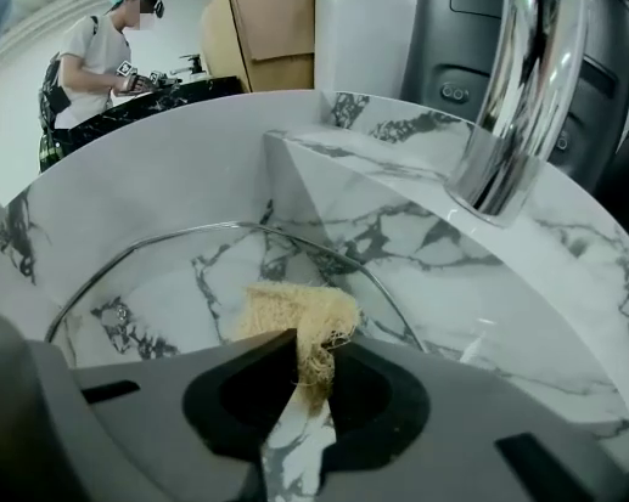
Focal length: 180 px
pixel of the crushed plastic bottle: not in frame
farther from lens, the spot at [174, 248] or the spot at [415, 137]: the spot at [174, 248]
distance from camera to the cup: not found
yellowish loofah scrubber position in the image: [291, 312]
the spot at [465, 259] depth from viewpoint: 7.6 cm
